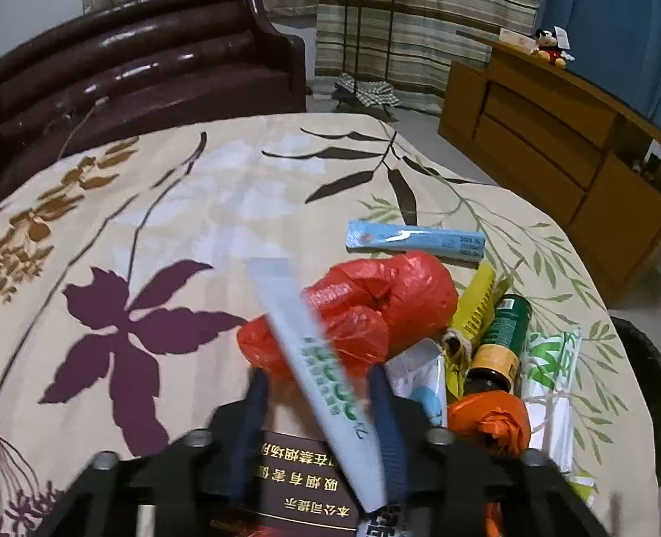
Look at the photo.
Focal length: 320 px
Operator: distance camera point (499,73)
Options: 112.7 centimetres | 244.2 centimetres | 165.9 centimetres | 359.4 centimetres
Robot: 112.7 centimetres
Operator: Please estimate how far point (301,474) lies from point (241,75).
Options: 315.7 centimetres | 107.9 centimetres | 184.6 centimetres | 63.1 centimetres
Robot: 184.6 centimetres
Operator: How far away from the viewer does point (301,474) sit?
Options: 17.8 centimetres | 9.4 centimetres
Robot: 9.4 centimetres
Operator: Which of point (241,75) and point (346,468) is the camera farther from?
Options: point (346,468) | point (241,75)
Robot: point (241,75)
Operator: Tell which is farther away: point (469,312) or point (568,136).
Options: point (469,312) | point (568,136)
Robot: point (568,136)
Operator: Let me know the depth of point (538,63).
Options: 43.8 centimetres | 88.4 centimetres | 62.2 centimetres | 125.5 centimetres
Robot: 88.4 centimetres
Operator: How long would a straight line from point (568,136) to point (538,63) be?
Options: 65.0 centimetres | 15.1 centimetres | 31.3 centimetres
Robot: 31.3 centimetres
Operator: If you stretched a string from point (499,73) straight to point (346,468), how long would it be?
Options: 231.9 centimetres | 160.8 centimetres
Robot: 160.8 centimetres
